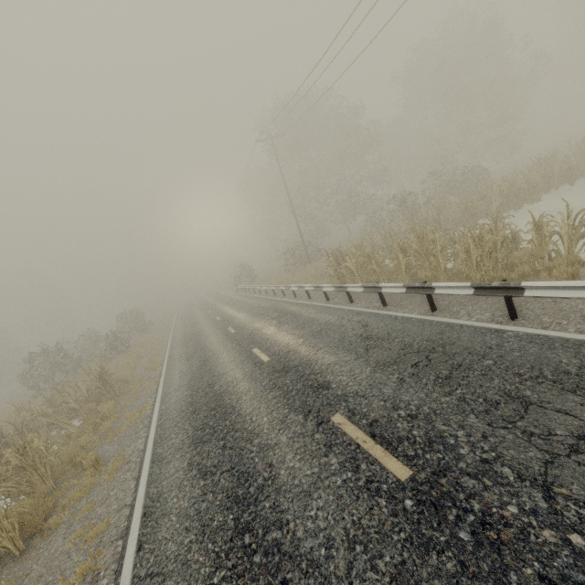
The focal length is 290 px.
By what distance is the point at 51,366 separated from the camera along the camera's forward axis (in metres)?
22.6

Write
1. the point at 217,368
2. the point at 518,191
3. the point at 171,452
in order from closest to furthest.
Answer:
1. the point at 171,452
2. the point at 217,368
3. the point at 518,191

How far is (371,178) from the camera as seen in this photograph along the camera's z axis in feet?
106

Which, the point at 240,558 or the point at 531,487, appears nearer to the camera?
the point at 531,487

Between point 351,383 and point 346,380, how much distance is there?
7.0 inches

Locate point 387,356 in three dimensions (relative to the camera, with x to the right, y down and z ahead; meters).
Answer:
(2.03, 1.36, 6.27)

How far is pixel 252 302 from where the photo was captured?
2123 cm

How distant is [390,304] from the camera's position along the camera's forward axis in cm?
969

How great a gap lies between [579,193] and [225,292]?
114 ft

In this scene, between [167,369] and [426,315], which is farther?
[167,369]

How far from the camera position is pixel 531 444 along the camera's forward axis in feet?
10.5

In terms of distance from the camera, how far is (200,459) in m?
5.68

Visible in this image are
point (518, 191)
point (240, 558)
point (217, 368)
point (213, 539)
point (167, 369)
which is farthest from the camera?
point (518, 191)

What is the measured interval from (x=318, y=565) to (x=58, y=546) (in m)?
5.58

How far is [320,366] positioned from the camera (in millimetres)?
7098

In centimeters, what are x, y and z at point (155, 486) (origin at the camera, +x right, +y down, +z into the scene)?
(-260, 369, 556)

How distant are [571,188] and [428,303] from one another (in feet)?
45.0

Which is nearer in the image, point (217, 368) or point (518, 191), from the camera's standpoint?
point (217, 368)

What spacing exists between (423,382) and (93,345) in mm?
33090

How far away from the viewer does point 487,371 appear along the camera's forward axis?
4.59 meters

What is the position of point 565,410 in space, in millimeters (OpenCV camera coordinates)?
(3205, 1390, 3436)
